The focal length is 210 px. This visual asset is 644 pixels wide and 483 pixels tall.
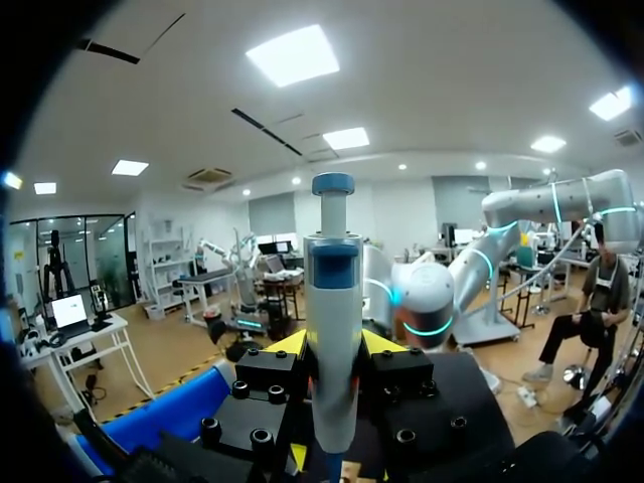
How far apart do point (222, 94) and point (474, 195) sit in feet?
18.424

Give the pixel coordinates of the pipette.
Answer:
(333, 333)

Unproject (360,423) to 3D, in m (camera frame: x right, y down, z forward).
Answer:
(0.067, 0.401, 0.380)

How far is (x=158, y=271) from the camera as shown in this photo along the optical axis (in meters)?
3.314

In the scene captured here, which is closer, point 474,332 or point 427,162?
point 474,332

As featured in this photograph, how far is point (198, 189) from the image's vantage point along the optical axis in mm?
3883

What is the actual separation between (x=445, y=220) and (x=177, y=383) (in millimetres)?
5858

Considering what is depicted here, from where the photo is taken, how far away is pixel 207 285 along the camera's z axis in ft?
15.173

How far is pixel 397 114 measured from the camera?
2.153 meters

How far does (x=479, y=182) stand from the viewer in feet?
14.474

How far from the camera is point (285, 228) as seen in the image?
5.919m

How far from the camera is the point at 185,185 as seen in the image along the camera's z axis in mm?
3575

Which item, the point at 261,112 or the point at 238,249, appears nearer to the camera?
the point at 261,112

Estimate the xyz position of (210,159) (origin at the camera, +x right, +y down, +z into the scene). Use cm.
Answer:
(-194.4, -148.4, 279.3)

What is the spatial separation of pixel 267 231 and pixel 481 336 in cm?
576.2

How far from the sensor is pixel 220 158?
285.5 centimetres

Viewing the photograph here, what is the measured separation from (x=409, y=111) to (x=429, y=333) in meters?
2.637

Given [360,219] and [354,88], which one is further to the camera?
[360,219]
